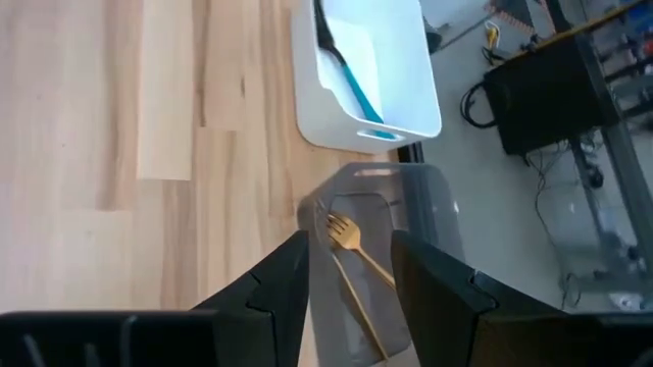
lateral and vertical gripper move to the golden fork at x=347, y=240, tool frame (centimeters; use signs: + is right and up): [1, -10]
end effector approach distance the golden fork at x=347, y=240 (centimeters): 17
